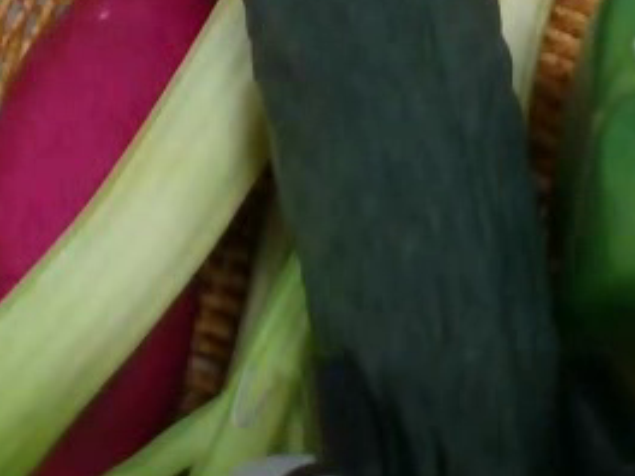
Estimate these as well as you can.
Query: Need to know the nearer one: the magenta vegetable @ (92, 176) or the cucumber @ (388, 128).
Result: I'd say the cucumber.
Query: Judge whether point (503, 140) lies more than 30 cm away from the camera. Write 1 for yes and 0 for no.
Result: 0
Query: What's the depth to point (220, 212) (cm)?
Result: Approximately 23.2 cm.
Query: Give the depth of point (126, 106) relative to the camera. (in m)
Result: I'd estimate 0.257 m.
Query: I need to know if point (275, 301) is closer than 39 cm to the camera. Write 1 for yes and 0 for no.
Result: 1
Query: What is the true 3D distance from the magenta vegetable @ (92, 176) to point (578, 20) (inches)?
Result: Roughly 4.3 in.
